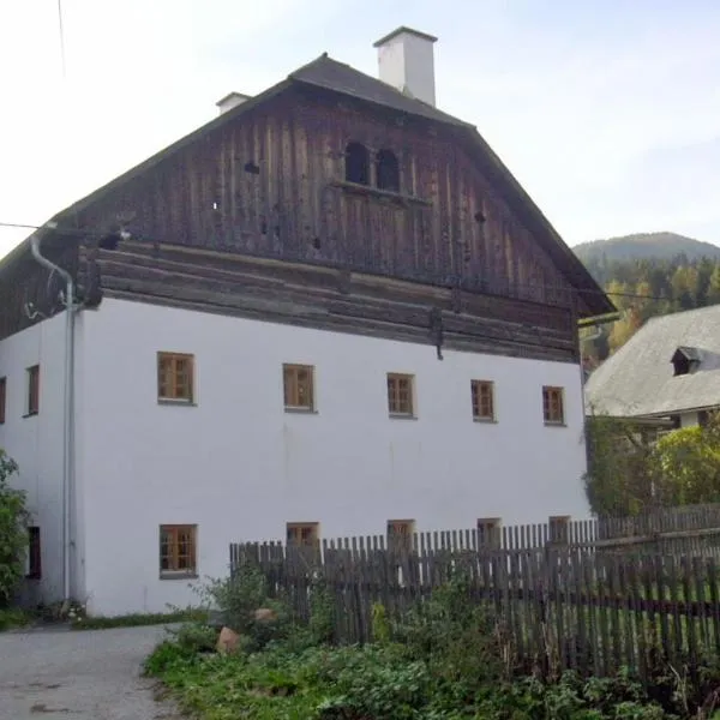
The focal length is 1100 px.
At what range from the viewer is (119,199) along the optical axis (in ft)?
59.6

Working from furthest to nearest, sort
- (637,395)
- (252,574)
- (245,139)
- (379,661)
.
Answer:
(637,395)
(245,139)
(252,574)
(379,661)

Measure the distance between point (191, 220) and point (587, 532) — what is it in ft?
28.7

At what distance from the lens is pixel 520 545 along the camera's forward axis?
1783 centimetres

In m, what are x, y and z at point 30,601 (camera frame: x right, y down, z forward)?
(-5.48, 4.02, 18.31)

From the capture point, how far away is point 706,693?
324 inches

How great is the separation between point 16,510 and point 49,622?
1.87m

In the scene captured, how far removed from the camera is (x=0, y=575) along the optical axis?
1722 cm

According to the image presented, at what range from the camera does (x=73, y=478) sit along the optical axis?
56.8 ft

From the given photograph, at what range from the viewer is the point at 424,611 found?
1034 centimetres

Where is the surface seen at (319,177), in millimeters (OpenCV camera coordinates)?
(-776, -3532, 21266)

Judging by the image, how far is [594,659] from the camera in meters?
8.93

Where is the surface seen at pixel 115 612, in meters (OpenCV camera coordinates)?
(-3.74, 3.87, 16.88)

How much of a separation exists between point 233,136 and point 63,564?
8.07 metres

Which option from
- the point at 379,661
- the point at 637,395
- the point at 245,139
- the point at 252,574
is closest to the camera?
the point at 379,661

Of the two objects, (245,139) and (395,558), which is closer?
(395,558)

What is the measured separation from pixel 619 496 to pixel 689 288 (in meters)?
54.7

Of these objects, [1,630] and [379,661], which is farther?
[1,630]

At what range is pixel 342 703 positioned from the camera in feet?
29.6

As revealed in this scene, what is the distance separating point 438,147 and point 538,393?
5933 mm

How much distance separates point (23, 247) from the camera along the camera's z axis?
18750 mm

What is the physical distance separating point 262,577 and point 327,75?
485 inches

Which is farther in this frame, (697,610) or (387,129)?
(387,129)
